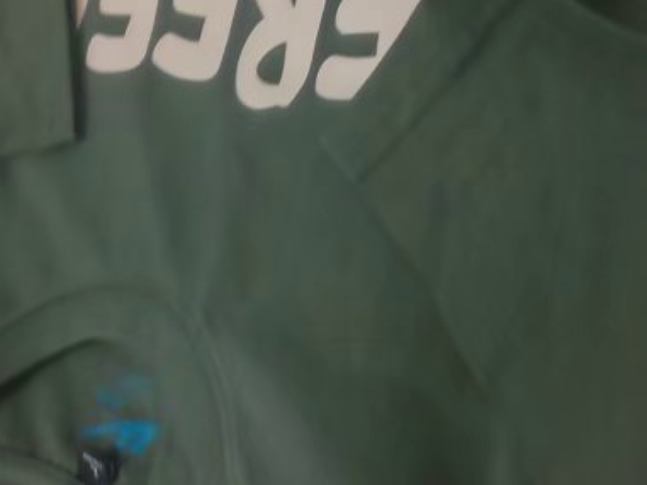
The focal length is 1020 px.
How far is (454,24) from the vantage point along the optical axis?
0.284 meters

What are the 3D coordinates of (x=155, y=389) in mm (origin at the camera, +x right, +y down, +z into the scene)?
(-56, 49, 339)

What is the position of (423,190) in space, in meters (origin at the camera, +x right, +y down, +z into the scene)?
(0.028, -0.014, 0.286)

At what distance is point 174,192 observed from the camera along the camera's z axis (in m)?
0.346

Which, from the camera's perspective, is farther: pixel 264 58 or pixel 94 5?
pixel 94 5

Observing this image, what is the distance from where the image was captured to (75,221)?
1.241 ft

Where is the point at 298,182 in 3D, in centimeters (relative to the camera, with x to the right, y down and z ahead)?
(-0.8, -1.8, 31.5)

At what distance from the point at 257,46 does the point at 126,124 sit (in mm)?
65

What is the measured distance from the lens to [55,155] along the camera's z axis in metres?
0.392

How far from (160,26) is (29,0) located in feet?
0.261

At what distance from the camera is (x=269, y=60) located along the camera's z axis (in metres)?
0.327

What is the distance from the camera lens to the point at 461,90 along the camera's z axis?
28.3 centimetres

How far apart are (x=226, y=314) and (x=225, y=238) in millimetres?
25

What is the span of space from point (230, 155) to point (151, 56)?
0.058 m

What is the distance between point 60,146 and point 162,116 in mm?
55

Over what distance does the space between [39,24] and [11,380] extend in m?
0.139

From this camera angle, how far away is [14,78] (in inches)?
16.19

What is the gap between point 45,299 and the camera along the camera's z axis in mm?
378

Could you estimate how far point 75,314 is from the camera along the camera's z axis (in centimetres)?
36.6
